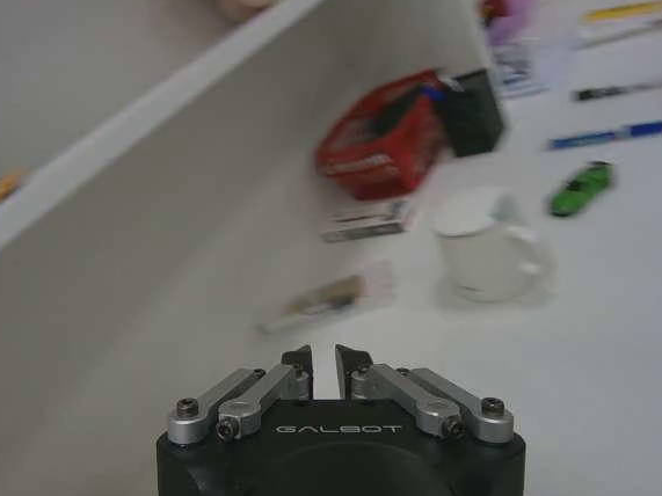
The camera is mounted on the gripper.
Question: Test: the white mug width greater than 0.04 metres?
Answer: yes

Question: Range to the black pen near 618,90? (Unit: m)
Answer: 0.657

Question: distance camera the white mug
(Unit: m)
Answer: 0.440

